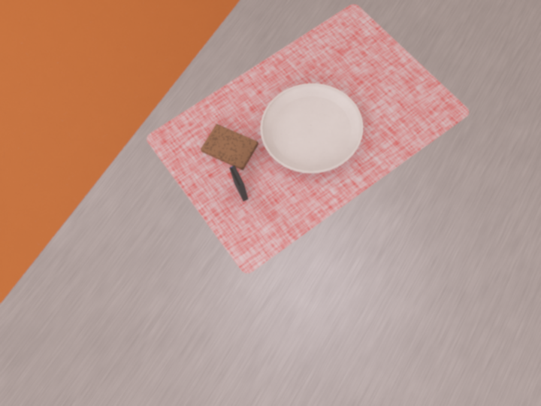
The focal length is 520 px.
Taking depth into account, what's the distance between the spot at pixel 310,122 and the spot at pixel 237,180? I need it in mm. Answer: 148
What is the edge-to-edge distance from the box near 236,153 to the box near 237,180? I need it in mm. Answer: 16
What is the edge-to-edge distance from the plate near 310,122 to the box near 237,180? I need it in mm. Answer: 53
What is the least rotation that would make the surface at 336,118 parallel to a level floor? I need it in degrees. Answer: 0
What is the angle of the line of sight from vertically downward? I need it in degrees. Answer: 22
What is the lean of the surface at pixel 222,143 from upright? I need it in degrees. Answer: 90
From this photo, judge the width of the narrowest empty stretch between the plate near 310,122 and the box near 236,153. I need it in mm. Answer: 6
